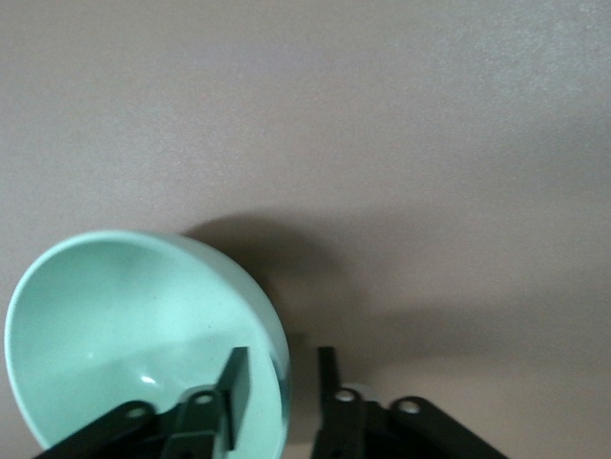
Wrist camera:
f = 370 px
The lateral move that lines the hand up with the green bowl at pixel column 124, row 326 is 8 centimeters to the left.
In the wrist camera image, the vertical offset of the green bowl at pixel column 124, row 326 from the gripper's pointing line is 1 centimeter up.
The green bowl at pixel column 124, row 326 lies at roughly 18 centimeters from the camera.
